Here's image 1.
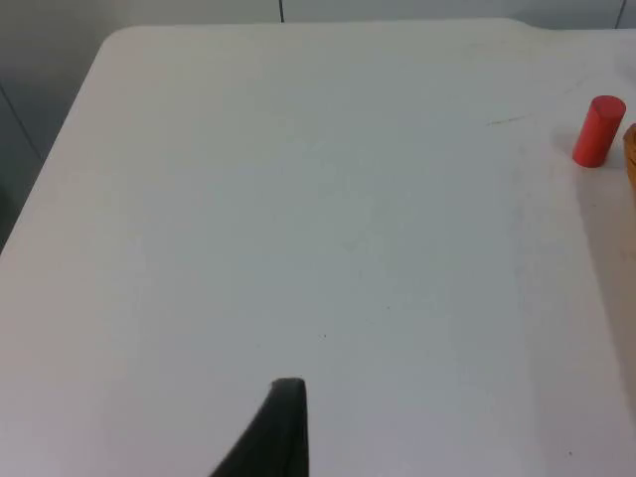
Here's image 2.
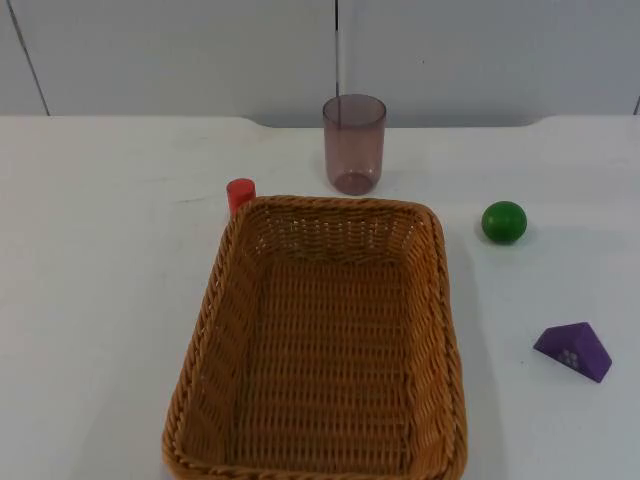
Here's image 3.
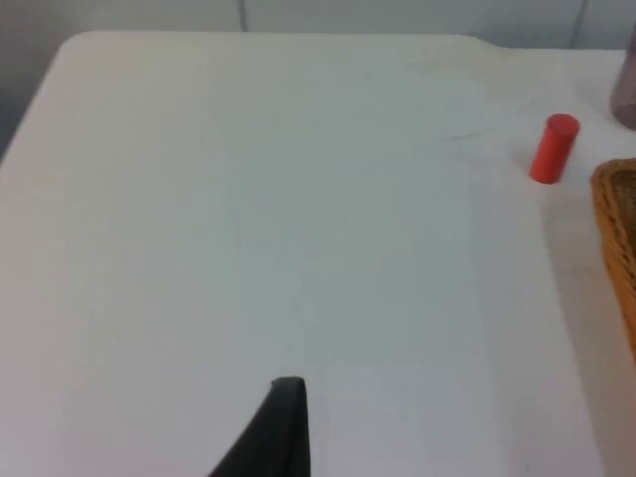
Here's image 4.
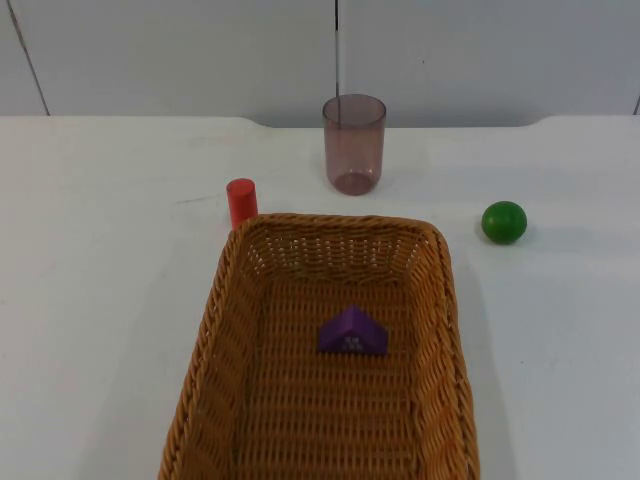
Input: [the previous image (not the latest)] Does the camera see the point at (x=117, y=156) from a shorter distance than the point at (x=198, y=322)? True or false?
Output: False.
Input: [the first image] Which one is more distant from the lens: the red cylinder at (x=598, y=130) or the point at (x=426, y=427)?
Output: The red cylinder at (x=598, y=130).
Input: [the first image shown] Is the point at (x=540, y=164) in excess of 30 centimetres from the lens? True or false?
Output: True.
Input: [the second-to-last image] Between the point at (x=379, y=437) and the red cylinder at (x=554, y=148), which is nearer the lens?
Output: The point at (x=379, y=437).
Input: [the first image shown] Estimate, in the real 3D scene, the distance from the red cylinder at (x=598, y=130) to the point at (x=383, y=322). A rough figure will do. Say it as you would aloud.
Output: Twenty-seven centimetres.
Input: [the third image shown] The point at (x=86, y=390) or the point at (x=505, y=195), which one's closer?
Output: The point at (x=86, y=390).
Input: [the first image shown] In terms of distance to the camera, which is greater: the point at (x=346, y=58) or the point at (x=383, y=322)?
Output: The point at (x=346, y=58).
